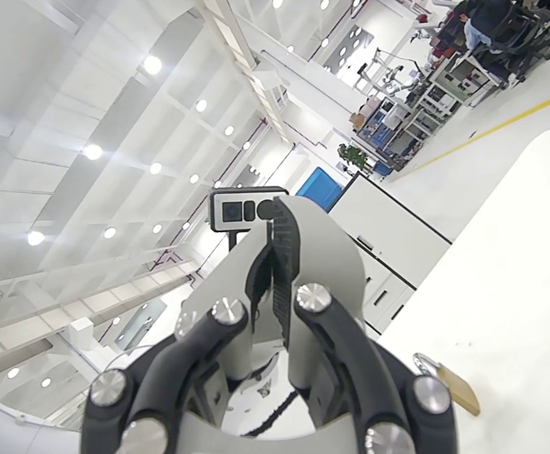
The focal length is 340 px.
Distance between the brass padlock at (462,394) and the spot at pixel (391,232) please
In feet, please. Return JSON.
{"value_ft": 6.9}

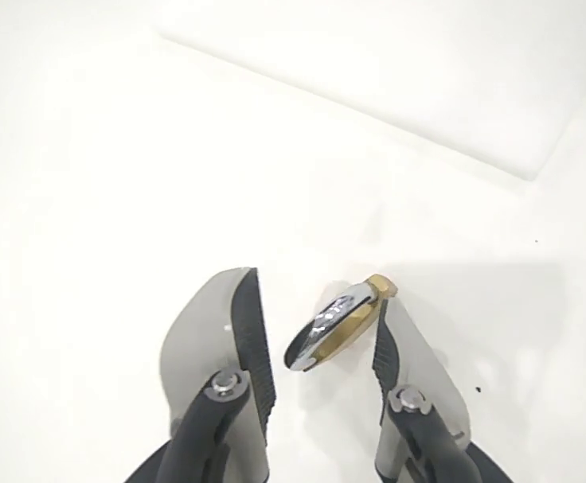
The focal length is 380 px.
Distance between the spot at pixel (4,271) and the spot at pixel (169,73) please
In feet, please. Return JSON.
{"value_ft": 0.5}

